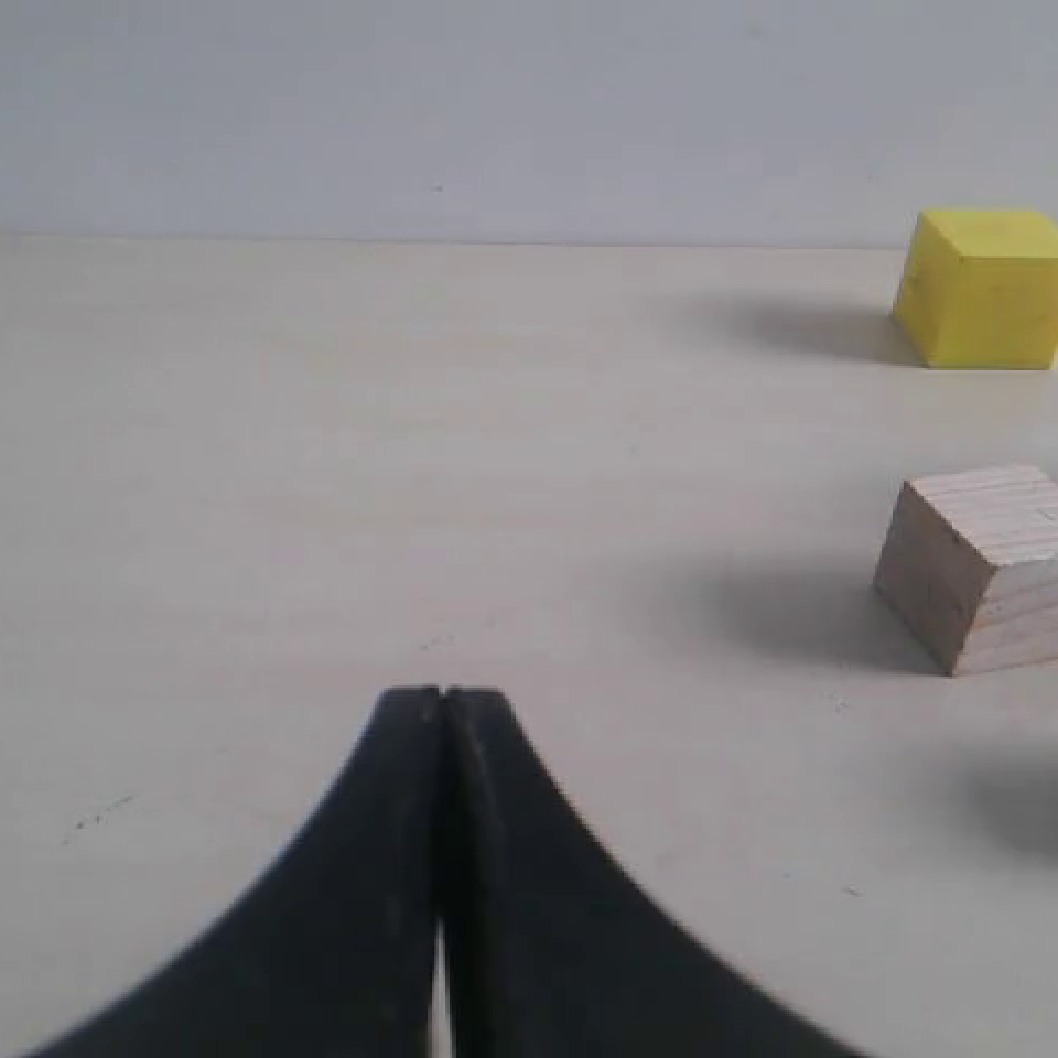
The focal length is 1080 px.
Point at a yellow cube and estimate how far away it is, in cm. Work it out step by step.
Pixel: (990, 285)
Edges: (992, 210), (992, 366)
Size in pixels = 366 - 210 = 156 px
True size: about 7.7 cm
Distance = focal length * true size / size in pixels = 1080 * 7.7 / 156 = 53.3 cm
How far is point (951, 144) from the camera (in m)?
0.625
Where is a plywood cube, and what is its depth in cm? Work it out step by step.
Pixel: (997, 567)
Edges: (925, 646), (1055, 484)
Size in pixels = sqrt((1055 - 925)^2 + (646 - 484)^2) = 208 px
True size: about 7.0 cm
Distance = focal length * true size / size in pixels = 1080 * 7.0 / 208 = 36.3 cm
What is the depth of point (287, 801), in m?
0.325
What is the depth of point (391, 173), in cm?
64.1
